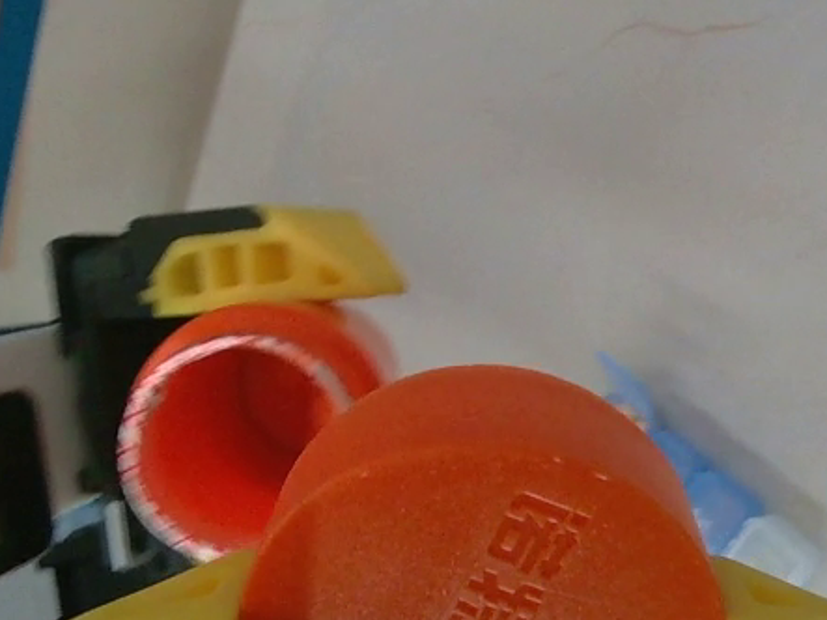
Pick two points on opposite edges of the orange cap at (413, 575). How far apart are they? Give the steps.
True span ≈ 4.4 cm
Opposite edges: (251, 575), (712, 575)
Span in pixels = 712 − 251 = 461 px
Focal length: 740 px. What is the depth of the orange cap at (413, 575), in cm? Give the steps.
Depth = focal length × true span / span in pixels = 740 × 4.4 / 461 = 7.1 cm
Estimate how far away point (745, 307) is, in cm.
33.1
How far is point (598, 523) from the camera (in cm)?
6.7
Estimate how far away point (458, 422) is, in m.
0.069
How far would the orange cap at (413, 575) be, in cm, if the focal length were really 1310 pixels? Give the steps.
Depth = focal length × true span / span in pixels = 1310 × 4.4 / 461 = 12.5 cm
